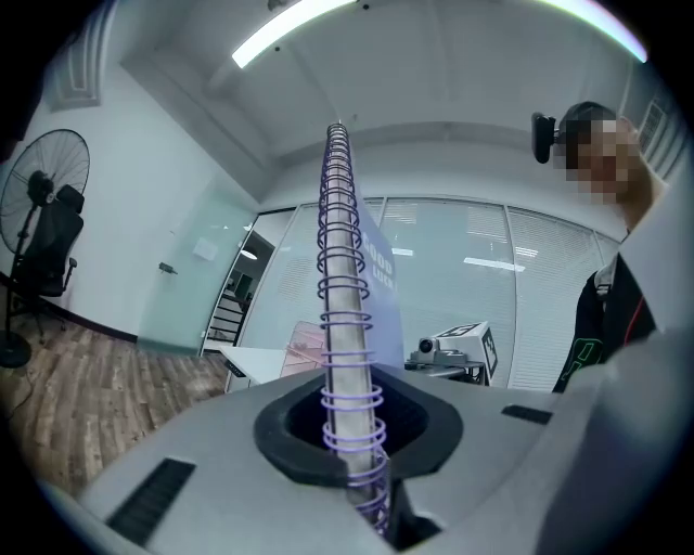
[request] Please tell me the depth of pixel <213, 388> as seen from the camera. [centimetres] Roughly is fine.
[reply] 120 centimetres
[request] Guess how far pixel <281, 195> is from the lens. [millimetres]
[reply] 2136 millimetres
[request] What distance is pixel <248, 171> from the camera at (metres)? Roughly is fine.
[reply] 2.09 metres
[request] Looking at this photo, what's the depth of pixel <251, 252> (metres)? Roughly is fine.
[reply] 3.88 metres
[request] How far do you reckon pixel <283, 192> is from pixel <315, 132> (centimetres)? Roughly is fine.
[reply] 96 centimetres
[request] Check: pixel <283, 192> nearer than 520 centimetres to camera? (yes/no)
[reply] yes
